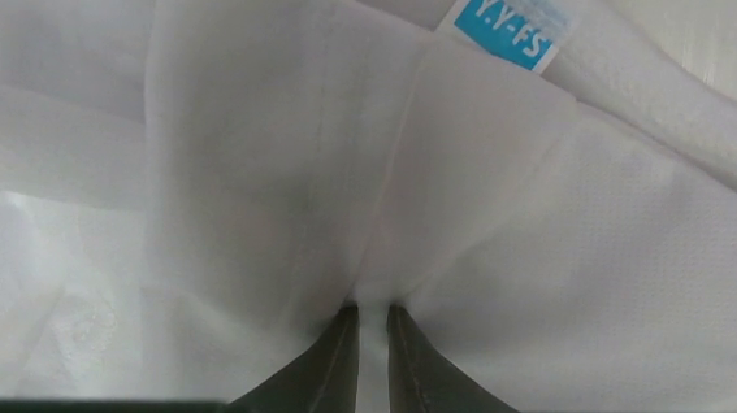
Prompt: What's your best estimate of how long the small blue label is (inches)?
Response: 0.9 inches.

